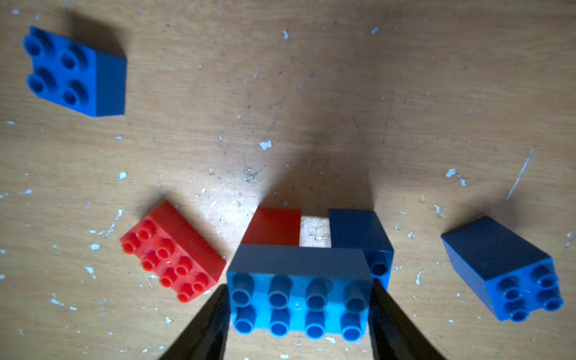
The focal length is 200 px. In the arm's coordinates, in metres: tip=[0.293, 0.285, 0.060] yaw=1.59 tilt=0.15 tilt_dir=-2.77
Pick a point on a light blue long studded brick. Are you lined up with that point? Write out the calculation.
Light blue long studded brick: at (298, 289)
Spot straight below the gripper: (292, 294)
Error right in the image: about 0.003 m
Error up in the image: about 0.015 m
Image right, in the arm's axes = (cos(yaw), sin(yaw)) = (cos(1.59), sin(1.59)) = (-0.019, 1.000)
Image up, in the arm's axes = (-sin(yaw), cos(yaw)) = (-1.000, -0.019)
Move = error right * image right + error up * image up = 0.003 * (-0.019, 1.000) + 0.015 * (-1.000, -0.019) = (-0.015, 0.003) m
Target = tip + move = (0.293, 0.285) + (-0.015, 0.003) = (0.278, 0.288) m
Distance to move = sqrt((-0.015)^2 + 0.003^2) = 0.015 m
Lined up (within 0.02 m)? 0.015 < 0.02, so yes
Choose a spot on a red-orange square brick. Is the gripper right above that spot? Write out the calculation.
Red-orange square brick: at (172, 251)
Spot straight below the gripper: (292, 294)
Error right in the image: about -0.080 m
Error up in the image: about -0.006 m, after correcting for the viewing angle (in raw pixels, the point is above the landing spot)
Image right, in the arm's axes = (cos(yaw), sin(yaw)) = (cos(1.59), sin(1.59)) = (-0.019, 1.000)
Image up, in the arm's axes = (-sin(yaw), cos(yaw)) = (-1.000, -0.019)
Move = error right * image right + error up * image up = -0.080 * (-0.019, 1.000) + (-0.006) * (-1.000, -0.019) = (0.008, -0.080) m
Target = tip + move = (0.293, 0.285) + (0.008, -0.080) = (0.301, 0.205) m
Distance to move = sqrt(0.008^2 + (-0.080)^2) = 0.080 m
Lined up (within 0.02 m)? 0.080 >= 0.02, so no
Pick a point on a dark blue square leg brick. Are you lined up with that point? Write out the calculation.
Dark blue square leg brick: at (357, 230)
Spot straight below the gripper: (292, 294)
Error right in the image: about 0.035 m
Error up in the image: about 0.016 m
Image right, in the arm's axes = (cos(yaw), sin(yaw)) = (cos(1.59), sin(1.59)) = (-0.019, 1.000)
Image up, in the arm's axes = (-sin(yaw), cos(yaw)) = (-1.000, -0.019)
Move = error right * image right + error up * image up = 0.035 * (-0.019, 1.000) + 0.016 * (-1.000, -0.019) = (-0.017, 0.035) m
Target = tip + move = (0.293, 0.285) + (-0.017, 0.035) = (0.276, 0.320) m
Distance to move = sqrt((-0.017)^2 + 0.035^2) = 0.039 m
Lined up (within 0.02 m)? 0.039 >= 0.02, so no
